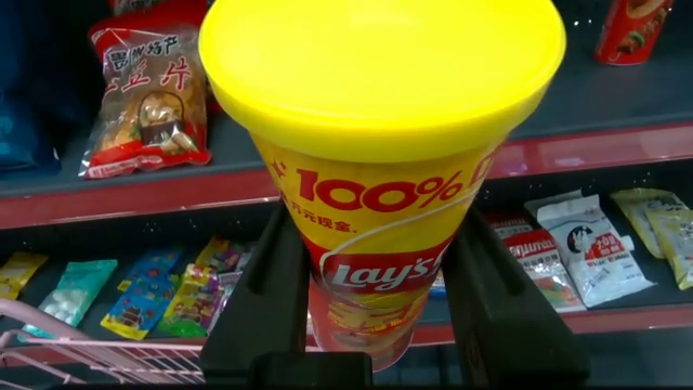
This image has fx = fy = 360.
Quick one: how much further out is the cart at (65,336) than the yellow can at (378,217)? About 45.9 centimetres
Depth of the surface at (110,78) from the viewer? About 49.9 centimetres
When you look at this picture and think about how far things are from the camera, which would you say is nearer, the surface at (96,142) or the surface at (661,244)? The surface at (96,142)
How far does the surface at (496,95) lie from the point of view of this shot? About 4.9 centimetres
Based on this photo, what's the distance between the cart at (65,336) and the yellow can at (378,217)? About 66.1 centimetres
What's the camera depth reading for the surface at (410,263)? About 8.3 centimetres
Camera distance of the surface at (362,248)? About 7.5 centimetres
